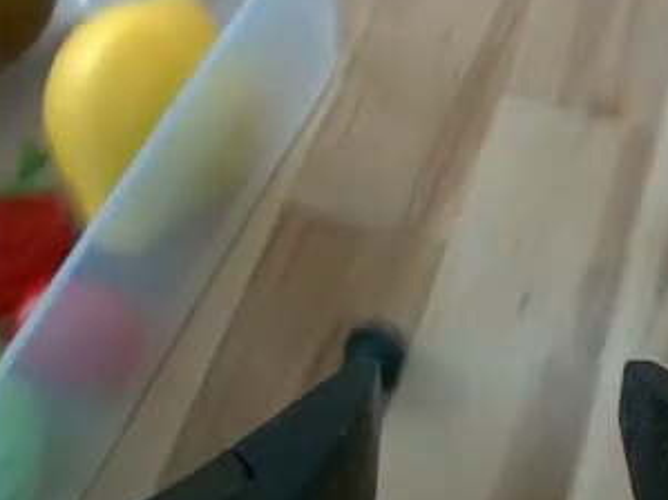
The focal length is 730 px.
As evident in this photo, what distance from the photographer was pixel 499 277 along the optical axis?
17.3 centimetres

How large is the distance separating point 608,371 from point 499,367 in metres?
0.03

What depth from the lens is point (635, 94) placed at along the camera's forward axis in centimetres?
19.0

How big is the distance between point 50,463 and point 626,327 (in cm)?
12.9

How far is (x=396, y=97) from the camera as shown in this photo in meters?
0.20

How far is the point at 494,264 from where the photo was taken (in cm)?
17.5

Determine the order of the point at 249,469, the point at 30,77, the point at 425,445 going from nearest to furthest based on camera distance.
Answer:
the point at 249,469 < the point at 425,445 < the point at 30,77

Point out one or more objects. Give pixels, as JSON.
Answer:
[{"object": "small dark berry", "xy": [378, 347]}]

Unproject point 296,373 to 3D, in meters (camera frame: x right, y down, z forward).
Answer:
(-0.008, 0.029, 0.171)

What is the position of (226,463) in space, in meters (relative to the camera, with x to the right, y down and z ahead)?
(-0.010, 0.021, 0.074)

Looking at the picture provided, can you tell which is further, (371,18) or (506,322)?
(371,18)

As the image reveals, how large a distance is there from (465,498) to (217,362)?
65 millimetres

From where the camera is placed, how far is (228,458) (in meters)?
0.07

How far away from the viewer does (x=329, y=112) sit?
20.2 cm

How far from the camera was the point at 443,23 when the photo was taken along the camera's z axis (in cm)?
20.9

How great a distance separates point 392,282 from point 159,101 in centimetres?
6.6

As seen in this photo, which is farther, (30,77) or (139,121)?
(30,77)

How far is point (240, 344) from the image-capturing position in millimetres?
176
